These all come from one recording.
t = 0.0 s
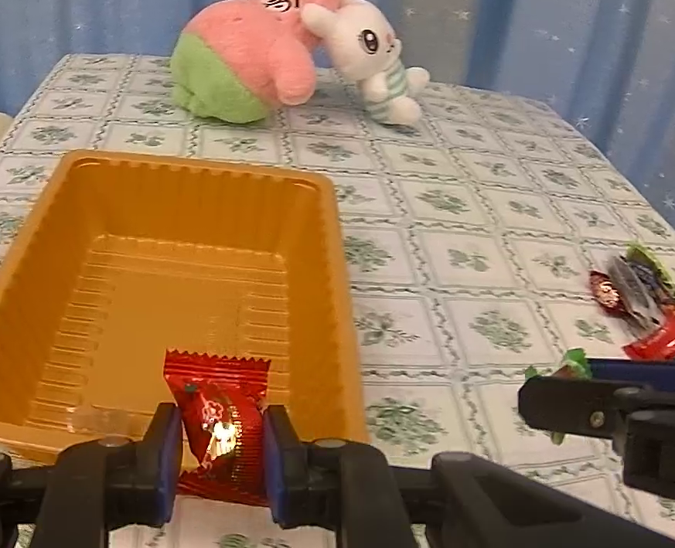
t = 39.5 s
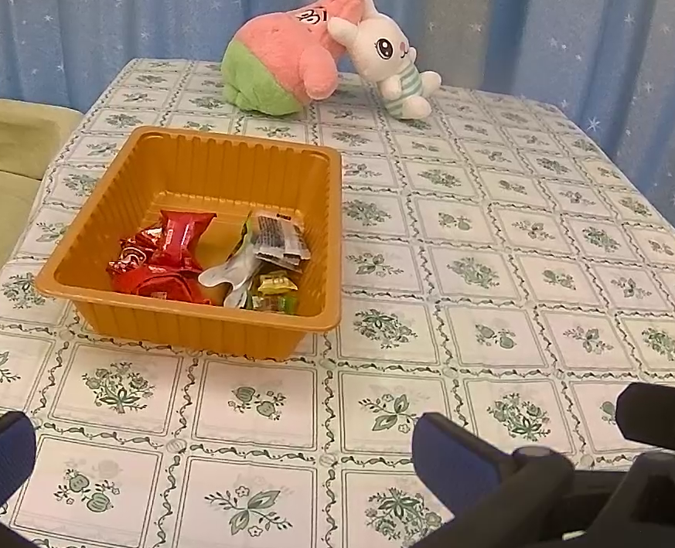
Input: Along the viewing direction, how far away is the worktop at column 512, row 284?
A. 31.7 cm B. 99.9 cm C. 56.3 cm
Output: C
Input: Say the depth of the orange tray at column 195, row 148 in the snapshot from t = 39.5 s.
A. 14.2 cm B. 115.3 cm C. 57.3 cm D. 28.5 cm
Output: C
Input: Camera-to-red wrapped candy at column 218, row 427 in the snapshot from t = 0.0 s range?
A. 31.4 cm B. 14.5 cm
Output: B
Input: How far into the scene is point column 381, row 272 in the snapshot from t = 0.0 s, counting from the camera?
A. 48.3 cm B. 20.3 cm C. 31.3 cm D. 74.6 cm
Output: A
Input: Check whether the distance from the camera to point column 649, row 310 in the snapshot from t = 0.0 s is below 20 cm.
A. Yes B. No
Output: B
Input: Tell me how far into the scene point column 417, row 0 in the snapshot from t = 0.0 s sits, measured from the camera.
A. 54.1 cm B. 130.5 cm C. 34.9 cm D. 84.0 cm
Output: D
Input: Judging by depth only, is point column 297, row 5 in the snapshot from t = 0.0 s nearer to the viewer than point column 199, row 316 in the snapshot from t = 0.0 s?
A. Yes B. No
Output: B
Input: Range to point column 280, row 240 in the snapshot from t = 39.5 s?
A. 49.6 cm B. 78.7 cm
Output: A
